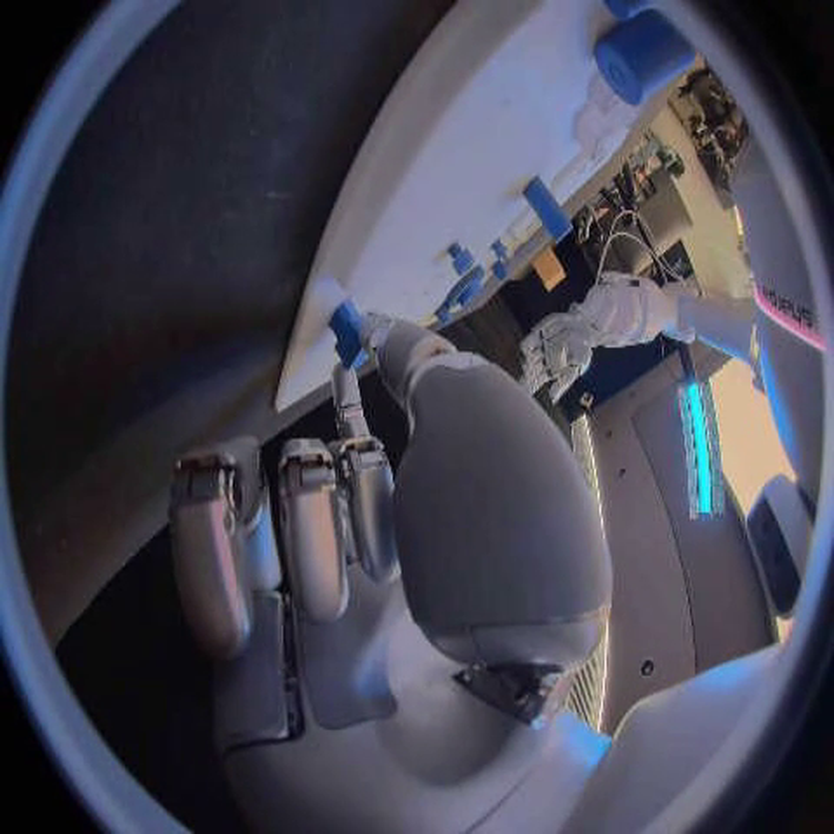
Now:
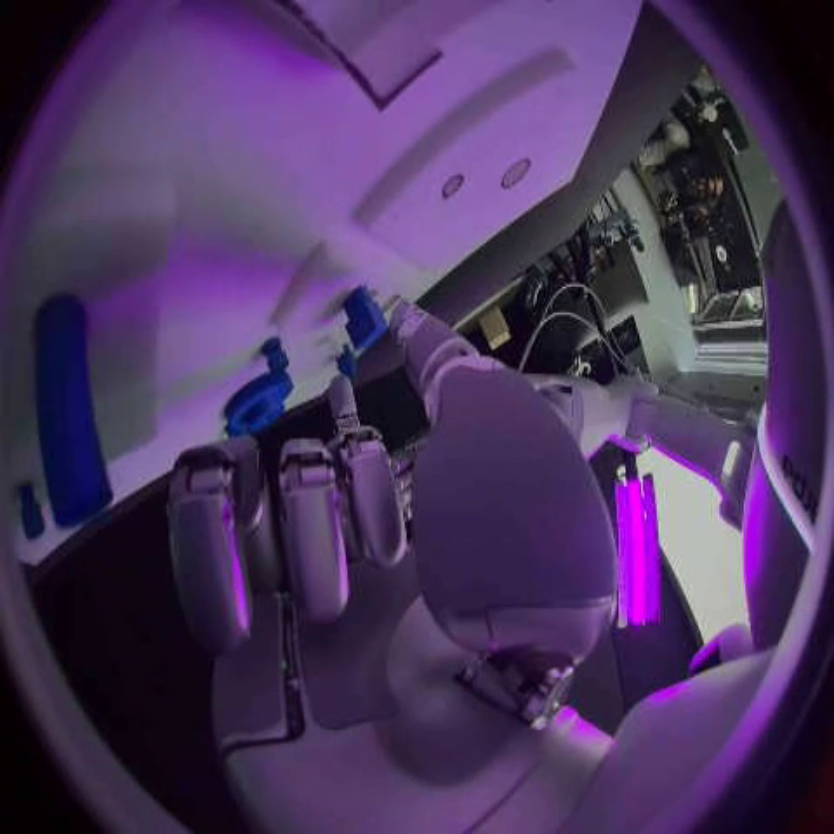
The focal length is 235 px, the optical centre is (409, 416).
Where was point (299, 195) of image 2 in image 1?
[551, 179]
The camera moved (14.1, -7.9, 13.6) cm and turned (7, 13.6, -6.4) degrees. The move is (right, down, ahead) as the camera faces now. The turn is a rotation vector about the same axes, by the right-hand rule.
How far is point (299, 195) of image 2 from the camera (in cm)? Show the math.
In image 1: (551, 179)
Lens distortion: too large to triangulate
Depth by eye: about 6.0 cm
